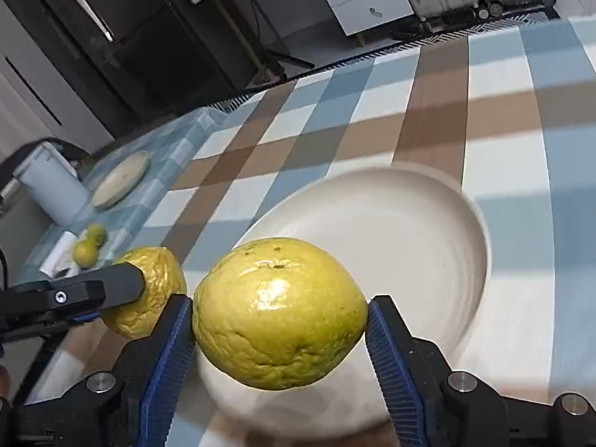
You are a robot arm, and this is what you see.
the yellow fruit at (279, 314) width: 4.6 cm
